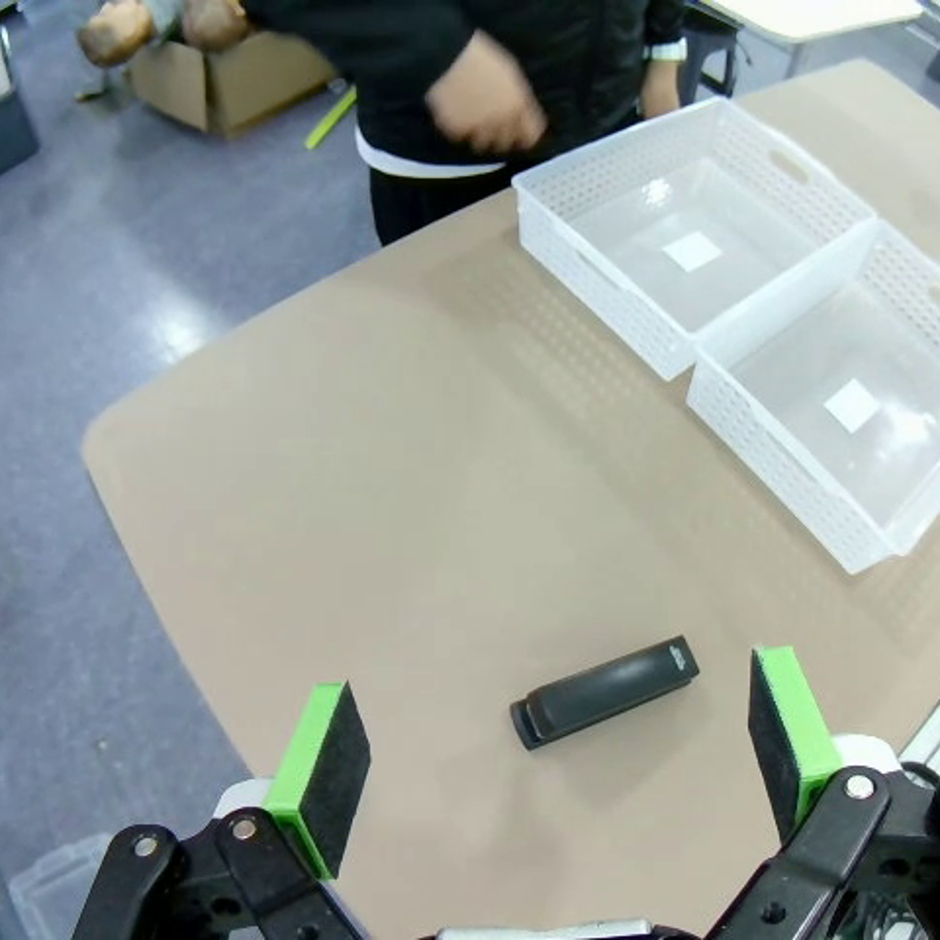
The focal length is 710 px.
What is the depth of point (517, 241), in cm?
63.0
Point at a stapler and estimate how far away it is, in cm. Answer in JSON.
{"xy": [606, 690], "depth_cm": 41.3}
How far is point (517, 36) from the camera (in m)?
0.618
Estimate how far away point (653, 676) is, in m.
0.421
